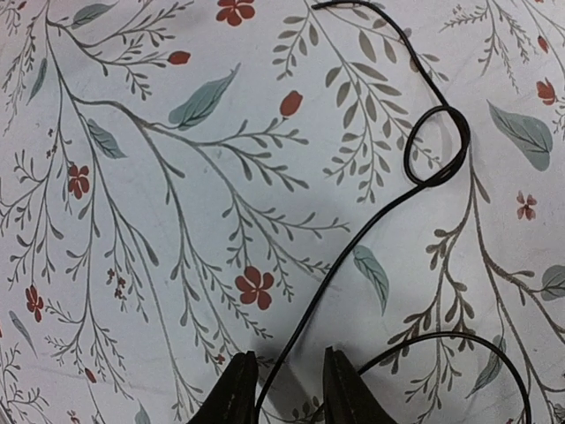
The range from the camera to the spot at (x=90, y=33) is 109 millimetres.
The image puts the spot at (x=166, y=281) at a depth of 102 millimetres.
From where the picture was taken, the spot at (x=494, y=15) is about 85 millimetres away.
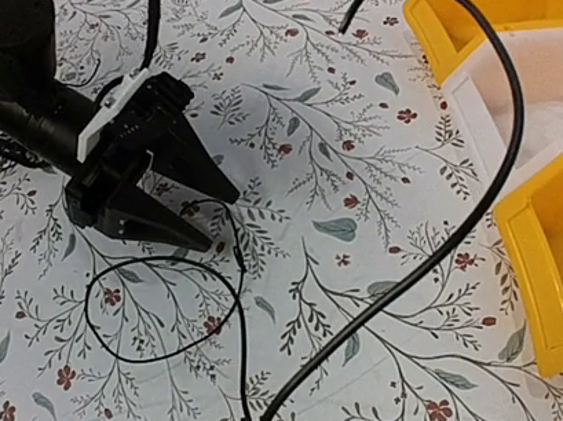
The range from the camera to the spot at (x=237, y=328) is 317 millimetres.
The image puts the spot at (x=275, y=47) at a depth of 473 millimetres.
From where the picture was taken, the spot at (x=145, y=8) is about 574 millimetres away.
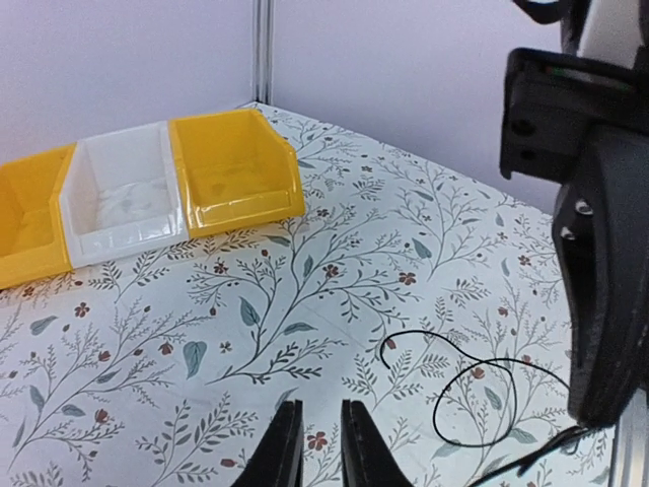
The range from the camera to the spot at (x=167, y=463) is 182 millimetres.
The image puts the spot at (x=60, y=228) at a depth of 257 millimetres.
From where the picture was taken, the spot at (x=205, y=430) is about 205 millimetres away.
